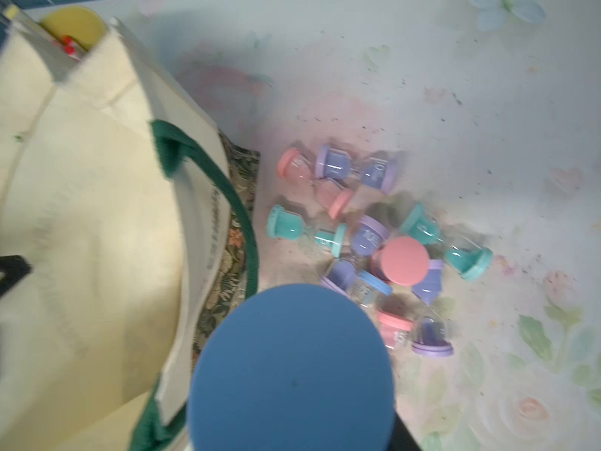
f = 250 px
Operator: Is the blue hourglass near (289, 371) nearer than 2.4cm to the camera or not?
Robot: no
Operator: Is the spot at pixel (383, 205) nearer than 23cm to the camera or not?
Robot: no
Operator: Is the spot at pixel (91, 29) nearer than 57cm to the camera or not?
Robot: yes
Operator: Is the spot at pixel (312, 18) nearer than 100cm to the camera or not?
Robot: yes
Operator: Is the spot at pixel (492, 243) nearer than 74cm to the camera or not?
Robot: yes
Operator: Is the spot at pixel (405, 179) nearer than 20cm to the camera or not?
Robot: no
